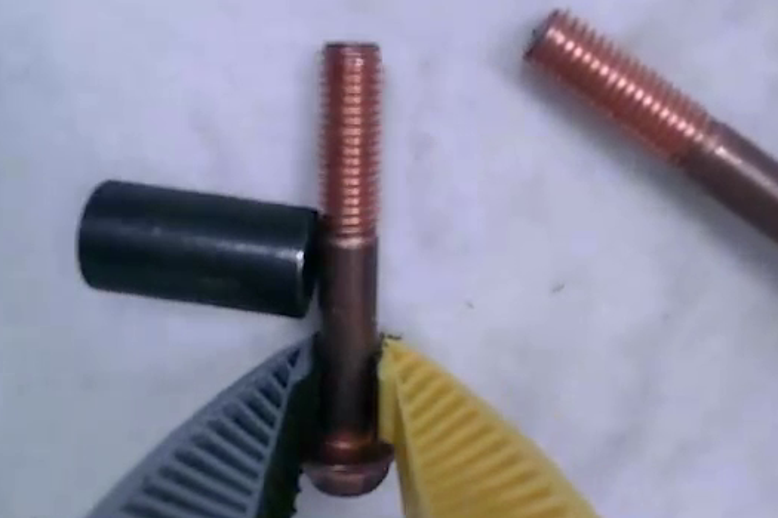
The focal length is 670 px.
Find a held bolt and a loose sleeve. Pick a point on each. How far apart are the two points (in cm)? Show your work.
Held bolt: pixel (348, 270), depth ≈ 10.7 cm
Loose sleeve: pixel (196, 246), depth ≈ 10.1 cm
Gap in the image plane ≈ 2.3 cm
Depth gap = 10.7 − 10.1 = 0.6 cm
Straight-line distance = √(gap in the image plane² + depth gap²) = √(2.3² + 0.6²) = 2.4 cm
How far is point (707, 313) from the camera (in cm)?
11.8
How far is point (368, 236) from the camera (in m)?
0.107
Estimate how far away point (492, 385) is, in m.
0.126
